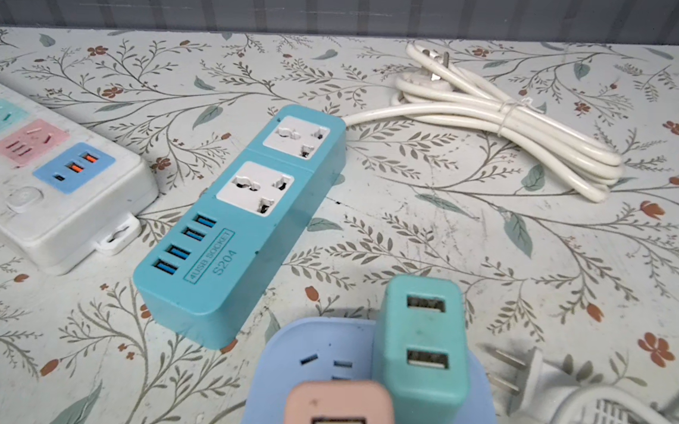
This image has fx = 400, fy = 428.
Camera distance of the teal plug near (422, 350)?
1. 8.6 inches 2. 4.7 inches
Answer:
2
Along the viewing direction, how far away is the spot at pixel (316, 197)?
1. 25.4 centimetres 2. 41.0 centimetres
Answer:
1
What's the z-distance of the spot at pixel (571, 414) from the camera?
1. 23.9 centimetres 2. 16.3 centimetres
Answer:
2
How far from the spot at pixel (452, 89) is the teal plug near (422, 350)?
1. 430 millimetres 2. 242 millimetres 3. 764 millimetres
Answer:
2
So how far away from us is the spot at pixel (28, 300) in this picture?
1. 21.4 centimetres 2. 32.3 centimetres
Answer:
1
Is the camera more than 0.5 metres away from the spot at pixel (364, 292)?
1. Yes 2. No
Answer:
2
